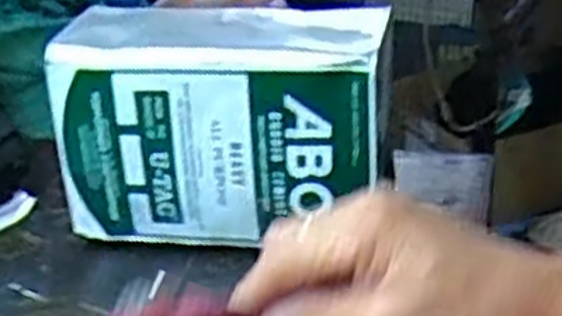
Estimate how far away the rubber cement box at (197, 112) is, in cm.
70.6
